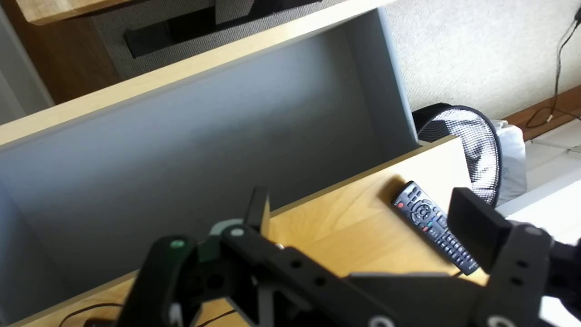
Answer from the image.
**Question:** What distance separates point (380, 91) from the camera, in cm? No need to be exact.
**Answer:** roughly 65 centimetres

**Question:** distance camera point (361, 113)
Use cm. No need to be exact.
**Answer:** roughly 75 centimetres

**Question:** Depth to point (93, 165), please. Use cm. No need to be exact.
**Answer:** roughly 66 centimetres

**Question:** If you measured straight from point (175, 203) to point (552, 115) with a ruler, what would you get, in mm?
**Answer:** roughly 1637 millimetres

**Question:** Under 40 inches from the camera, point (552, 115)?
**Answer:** no

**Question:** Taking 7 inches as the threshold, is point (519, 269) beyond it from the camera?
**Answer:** no

